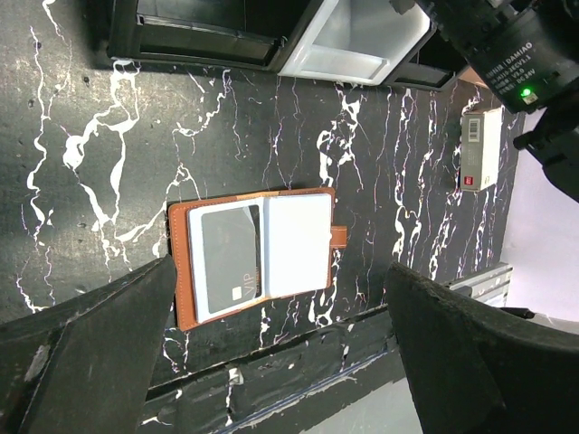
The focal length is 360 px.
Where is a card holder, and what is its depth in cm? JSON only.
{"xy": [187, 318], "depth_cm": 28.3}
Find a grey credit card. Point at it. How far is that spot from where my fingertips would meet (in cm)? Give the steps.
Where the fingertips would meet: at (278, 264), depth ≈ 14.9 cm
Grey credit card: at (232, 231), depth ≈ 29.0 cm
Forward = object depth − fingertip depth = 29.0 − 14.9 = 14.1 cm
Right of the fingertips ≈ -4.0 cm
Down from the fingertips ≈ -1.0 cm
Distance = √(forward² + right² + down²) = √(14.1² + (-4.0)² + (-1.0)²) = 14.7 cm
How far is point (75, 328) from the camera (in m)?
0.077
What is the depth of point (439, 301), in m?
0.097
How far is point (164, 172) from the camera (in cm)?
25.6
